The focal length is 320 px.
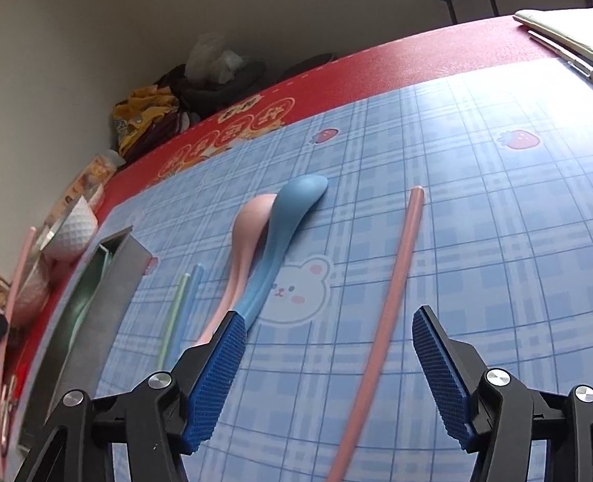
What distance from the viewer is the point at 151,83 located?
1.158 m

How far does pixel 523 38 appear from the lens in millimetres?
250

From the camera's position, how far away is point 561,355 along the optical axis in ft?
0.288

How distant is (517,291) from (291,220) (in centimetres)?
14.5

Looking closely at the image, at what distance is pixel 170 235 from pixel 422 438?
310mm

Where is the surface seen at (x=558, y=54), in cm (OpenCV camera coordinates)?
(26.0, -19.3, 19.9)

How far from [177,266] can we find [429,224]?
22.0 centimetres

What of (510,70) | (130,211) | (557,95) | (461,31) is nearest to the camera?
(557,95)

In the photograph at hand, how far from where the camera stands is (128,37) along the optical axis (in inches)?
41.24

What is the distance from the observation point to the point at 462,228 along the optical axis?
15.3 centimetres

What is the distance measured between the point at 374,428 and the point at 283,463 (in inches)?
1.85

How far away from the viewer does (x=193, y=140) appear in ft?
1.805

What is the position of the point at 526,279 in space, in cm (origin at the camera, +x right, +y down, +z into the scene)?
(10.3, 1.8, 11.6)

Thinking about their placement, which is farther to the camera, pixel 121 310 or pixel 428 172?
pixel 121 310

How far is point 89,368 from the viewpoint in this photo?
22.8 cm

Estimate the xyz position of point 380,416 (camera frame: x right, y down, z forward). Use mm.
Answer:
(34, 74, 116)

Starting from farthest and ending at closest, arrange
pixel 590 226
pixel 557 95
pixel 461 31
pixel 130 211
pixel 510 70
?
pixel 130 211
pixel 461 31
pixel 510 70
pixel 557 95
pixel 590 226

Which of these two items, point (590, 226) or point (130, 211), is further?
point (130, 211)

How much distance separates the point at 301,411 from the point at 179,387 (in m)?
0.080

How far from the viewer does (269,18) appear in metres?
0.999

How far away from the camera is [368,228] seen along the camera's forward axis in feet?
0.622

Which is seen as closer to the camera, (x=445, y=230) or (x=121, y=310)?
(x=445, y=230)

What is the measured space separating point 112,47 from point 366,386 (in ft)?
4.769
